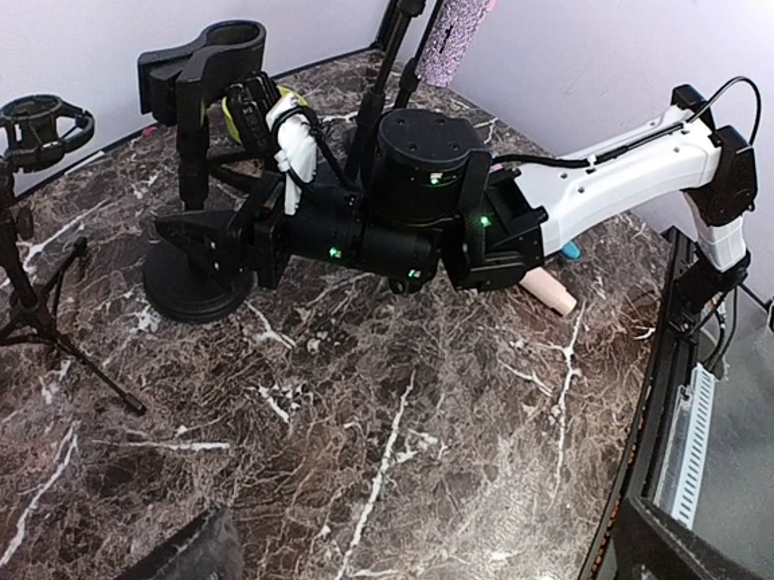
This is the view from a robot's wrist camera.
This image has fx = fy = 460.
> is the clip stand at 183,78 right of the gripper? Return a boolean.
false
> From the camera's view, to reach the small tripod at 31,156, which way must the clip stand at 183,78 travel horizontally?
left
